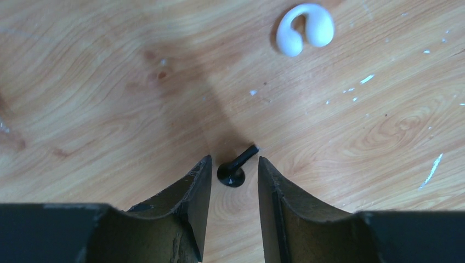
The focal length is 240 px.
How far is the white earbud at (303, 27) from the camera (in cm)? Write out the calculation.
True size ≈ 2.8 cm
Endpoints: (276, 37), (331, 18)
Size in pixels = √((331 − 276)² + (37 − 18)²) = 58 px
Depth = focal length × true size / size in pixels = 240 × 2.8 / 58 = 11.6 cm
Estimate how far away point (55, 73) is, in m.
0.118
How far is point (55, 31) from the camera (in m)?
0.110
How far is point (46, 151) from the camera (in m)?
0.134
